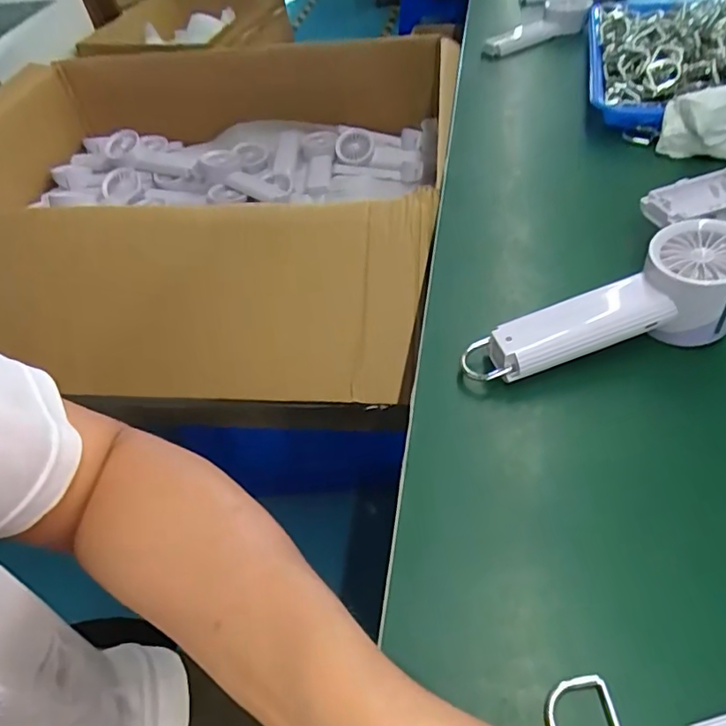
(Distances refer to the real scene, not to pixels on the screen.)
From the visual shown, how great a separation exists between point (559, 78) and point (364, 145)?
335 mm

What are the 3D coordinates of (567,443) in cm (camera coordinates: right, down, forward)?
(13.5, 5.4, 35.3)

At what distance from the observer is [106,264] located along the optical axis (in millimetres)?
659

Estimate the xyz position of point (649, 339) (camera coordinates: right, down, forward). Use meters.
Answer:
(0.198, -0.016, 0.373)

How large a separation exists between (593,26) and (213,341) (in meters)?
0.631

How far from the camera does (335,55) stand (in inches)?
30.50

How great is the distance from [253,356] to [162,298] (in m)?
0.133

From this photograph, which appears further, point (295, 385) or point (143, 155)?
point (143, 155)

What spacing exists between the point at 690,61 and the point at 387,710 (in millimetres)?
683

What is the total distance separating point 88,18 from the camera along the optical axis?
1767mm

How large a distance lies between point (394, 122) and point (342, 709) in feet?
3.033

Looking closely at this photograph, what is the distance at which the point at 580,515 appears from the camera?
0.347 meters

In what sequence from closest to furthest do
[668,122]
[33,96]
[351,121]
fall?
[668,122], [351,121], [33,96]

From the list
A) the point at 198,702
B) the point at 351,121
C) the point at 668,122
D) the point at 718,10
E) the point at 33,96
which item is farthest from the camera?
the point at 33,96

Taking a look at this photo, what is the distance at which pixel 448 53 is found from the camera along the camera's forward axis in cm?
78.0

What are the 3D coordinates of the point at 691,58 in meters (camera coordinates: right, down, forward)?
(0.345, -0.319, 0.587)

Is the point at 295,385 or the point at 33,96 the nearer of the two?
the point at 295,385

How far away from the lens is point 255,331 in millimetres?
706

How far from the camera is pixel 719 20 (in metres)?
0.615

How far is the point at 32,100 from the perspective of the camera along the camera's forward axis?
106.1 centimetres

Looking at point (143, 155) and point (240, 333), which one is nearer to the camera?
point (240, 333)

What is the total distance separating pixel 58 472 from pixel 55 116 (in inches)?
40.83

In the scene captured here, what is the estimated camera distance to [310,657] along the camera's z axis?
208mm
